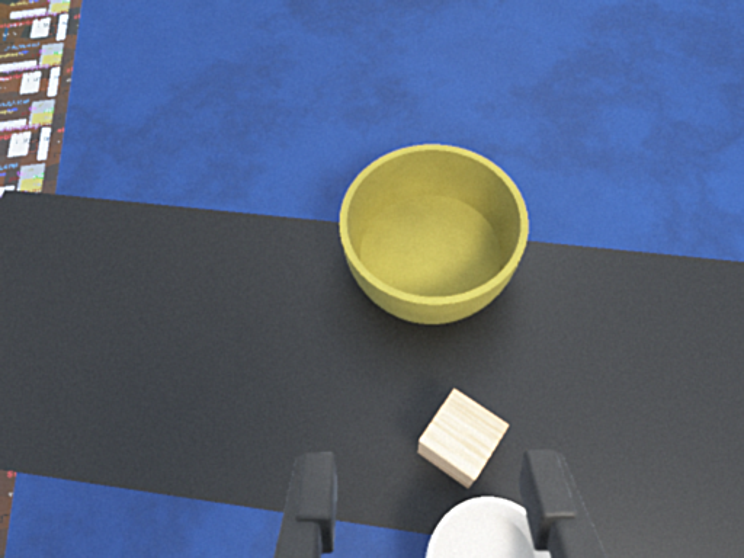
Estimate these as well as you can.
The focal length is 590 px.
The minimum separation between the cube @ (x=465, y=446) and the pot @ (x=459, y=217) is 46 millimeters.
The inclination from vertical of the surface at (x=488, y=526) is 90°.
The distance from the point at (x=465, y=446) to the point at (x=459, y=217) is 167 millimeters.
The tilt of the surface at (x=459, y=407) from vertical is 90°.
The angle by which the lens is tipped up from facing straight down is 27°.
